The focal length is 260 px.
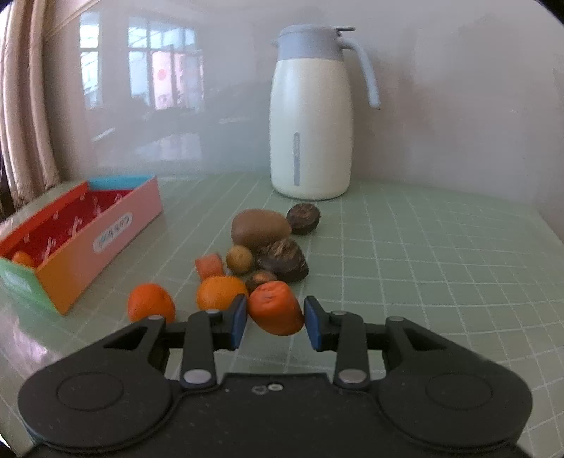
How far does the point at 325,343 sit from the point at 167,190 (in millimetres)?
446

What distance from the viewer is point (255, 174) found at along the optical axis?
0.499m

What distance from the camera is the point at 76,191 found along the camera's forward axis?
349mm

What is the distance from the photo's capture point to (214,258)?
22.4 centimetres

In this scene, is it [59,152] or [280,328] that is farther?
[59,152]

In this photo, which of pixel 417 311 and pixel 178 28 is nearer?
pixel 417 311

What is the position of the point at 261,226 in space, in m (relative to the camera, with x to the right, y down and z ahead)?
(-0.015, -0.014, 0.251)

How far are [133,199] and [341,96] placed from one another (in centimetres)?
31.0

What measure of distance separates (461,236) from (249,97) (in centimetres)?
42.7

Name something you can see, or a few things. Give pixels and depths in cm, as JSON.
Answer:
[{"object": "colourful box", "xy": [106, 233], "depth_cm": 25.5}, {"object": "small tan round fruit", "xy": [240, 259], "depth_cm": 23.4}, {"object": "kiwi", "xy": [260, 227], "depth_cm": 25.1}, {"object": "white jug", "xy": [310, 116], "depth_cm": 32.4}, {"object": "orange chunk", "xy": [210, 266], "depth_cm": 21.8}]

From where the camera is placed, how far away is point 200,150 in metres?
0.514

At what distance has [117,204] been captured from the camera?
269mm

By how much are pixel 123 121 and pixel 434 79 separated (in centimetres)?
67.5

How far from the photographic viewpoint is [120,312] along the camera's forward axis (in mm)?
203

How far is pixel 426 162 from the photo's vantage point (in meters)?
0.422

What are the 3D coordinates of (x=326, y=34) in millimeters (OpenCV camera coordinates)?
(67, -280, 270)

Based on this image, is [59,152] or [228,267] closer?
[228,267]

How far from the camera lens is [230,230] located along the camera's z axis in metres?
0.323
